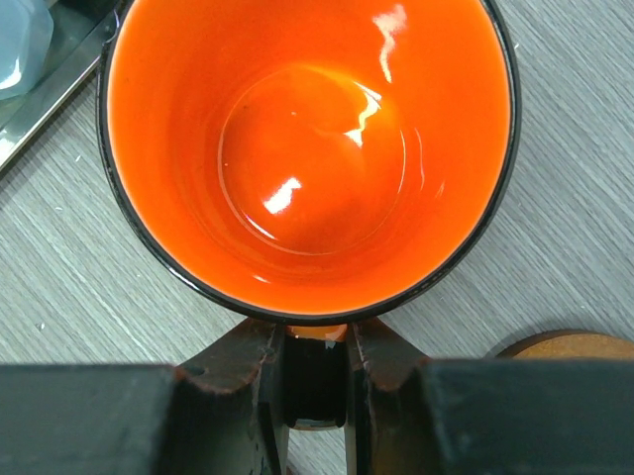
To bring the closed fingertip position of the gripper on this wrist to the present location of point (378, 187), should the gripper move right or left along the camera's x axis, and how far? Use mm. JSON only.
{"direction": "right", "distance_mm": 22}

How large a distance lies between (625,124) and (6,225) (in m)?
0.29

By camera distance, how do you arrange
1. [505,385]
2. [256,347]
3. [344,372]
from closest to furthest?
[505,385] → [256,347] → [344,372]

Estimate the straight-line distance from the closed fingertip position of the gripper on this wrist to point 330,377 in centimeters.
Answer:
4.2

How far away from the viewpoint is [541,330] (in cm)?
19.3

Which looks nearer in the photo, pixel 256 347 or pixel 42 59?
pixel 256 347

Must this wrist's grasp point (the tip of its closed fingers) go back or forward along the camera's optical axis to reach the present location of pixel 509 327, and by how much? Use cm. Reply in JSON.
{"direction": "forward", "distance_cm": 4.4}

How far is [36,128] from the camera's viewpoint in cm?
18.9

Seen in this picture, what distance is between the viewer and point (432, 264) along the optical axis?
9.7 centimetres

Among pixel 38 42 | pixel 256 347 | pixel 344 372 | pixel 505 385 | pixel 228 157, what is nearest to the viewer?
pixel 505 385

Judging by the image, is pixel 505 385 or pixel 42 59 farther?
pixel 42 59

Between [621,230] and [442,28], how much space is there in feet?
0.50

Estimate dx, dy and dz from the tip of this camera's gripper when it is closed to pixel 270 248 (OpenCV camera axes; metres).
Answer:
(-0.016, -0.016, 0.001)

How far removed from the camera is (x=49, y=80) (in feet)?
0.63

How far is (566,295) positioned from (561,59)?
0.11 meters

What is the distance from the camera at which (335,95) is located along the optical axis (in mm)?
146

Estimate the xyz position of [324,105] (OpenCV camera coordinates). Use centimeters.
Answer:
(0.3, -4.5, 14.8)

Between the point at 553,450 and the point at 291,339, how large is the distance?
0.09m

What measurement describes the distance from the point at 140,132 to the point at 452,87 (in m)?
0.08

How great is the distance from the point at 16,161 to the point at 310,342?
0.570 ft

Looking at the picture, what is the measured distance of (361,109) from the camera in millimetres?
146

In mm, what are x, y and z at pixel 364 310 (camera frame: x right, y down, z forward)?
(11, 16, 95)

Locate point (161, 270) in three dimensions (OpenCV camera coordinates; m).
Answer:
(-0.070, 0.015, 0.196)

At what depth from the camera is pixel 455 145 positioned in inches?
4.48

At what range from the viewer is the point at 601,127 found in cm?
19.6

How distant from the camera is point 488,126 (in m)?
0.10

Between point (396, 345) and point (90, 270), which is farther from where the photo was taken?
point (90, 270)
